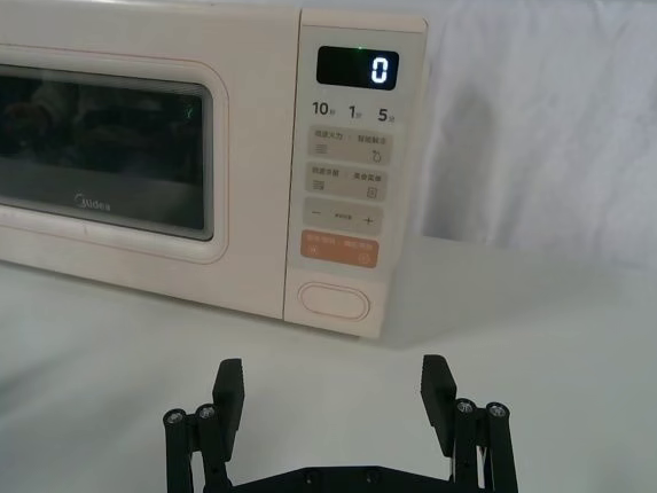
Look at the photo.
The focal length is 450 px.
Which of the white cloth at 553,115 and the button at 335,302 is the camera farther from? The white cloth
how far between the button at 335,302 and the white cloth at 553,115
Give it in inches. Roughly 17.0 in
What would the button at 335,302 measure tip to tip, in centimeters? Roughly 5.6 cm
